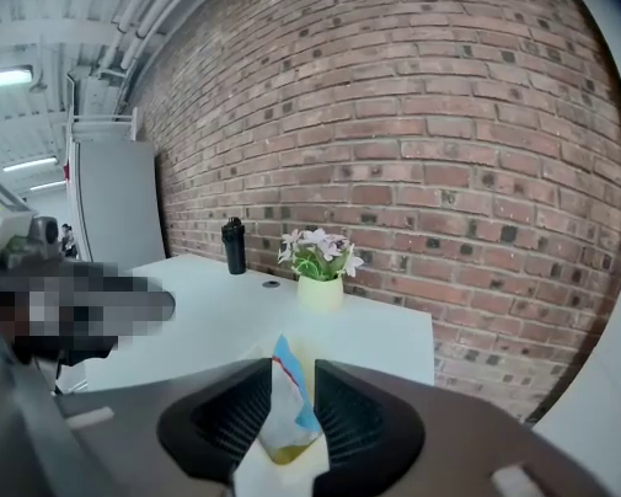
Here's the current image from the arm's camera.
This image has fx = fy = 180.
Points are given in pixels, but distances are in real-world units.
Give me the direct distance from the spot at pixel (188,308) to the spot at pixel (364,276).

around 0.501 m

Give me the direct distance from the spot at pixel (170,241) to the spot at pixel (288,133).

around 1.165 m

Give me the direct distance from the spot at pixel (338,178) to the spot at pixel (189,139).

around 0.855 m

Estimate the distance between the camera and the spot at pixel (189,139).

around 0.805 m

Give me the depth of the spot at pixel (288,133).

around 0.550 m

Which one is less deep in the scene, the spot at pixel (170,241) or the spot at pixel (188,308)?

the spot at pixel (188,308)

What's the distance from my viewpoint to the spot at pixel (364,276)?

around 0.525 m

